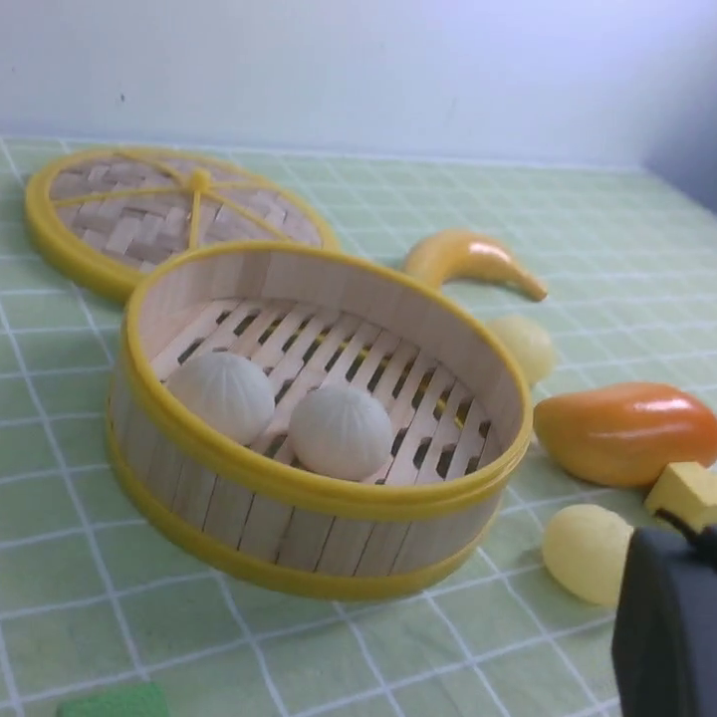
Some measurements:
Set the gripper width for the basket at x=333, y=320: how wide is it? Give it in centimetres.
19.5 cm

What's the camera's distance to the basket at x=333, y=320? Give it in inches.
The basket at x=333, y=320 sits about 21.8 in away.

